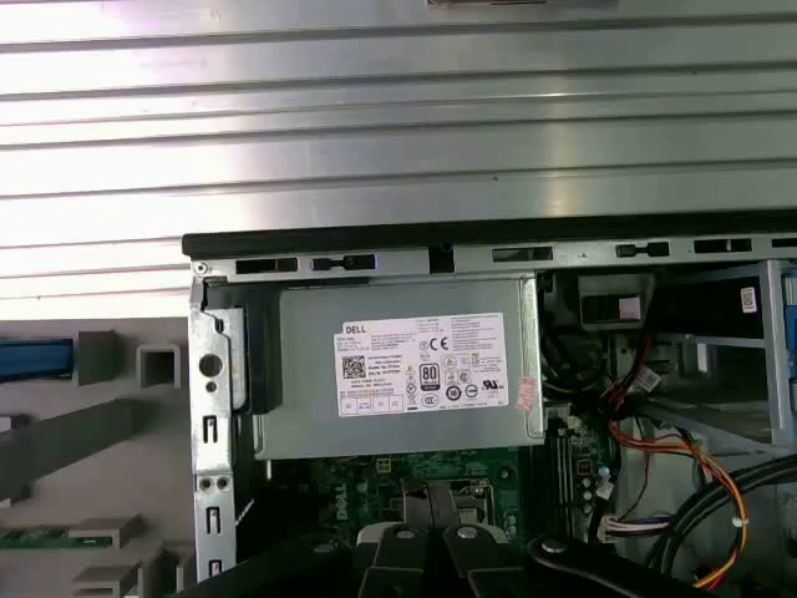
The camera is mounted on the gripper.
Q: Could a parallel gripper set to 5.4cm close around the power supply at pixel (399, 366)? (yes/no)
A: No.
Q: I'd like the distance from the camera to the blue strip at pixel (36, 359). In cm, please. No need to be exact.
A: 30cm.
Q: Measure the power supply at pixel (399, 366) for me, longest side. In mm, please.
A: 116mm.
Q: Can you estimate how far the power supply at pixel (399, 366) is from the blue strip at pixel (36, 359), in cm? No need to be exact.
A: 24cm.
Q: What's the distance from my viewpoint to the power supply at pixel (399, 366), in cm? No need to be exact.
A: 22cm.
